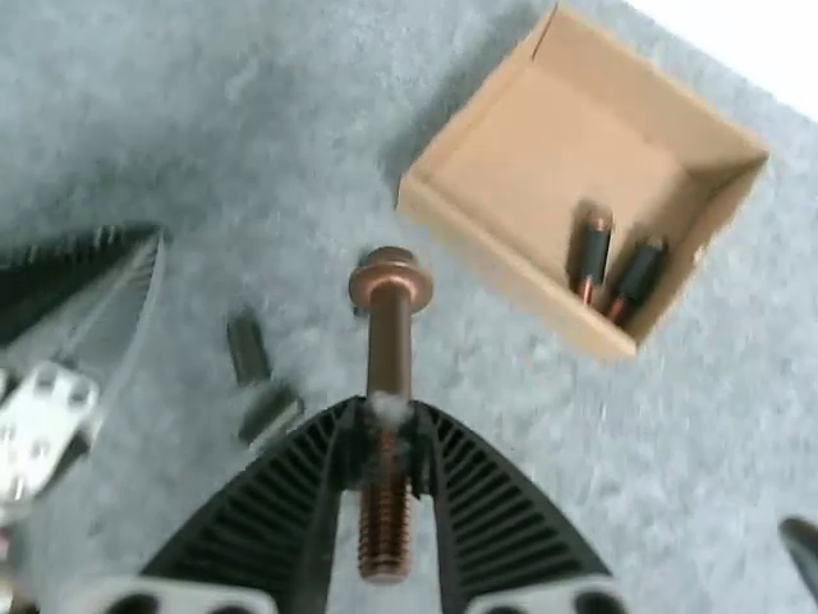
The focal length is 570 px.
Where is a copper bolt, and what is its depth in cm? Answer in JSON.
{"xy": [390, 284], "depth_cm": 15.8}
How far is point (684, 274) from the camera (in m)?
0.307
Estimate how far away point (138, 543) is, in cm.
29.5
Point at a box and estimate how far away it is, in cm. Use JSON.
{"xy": [575, 122], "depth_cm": 36.8}
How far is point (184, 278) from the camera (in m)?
0.326
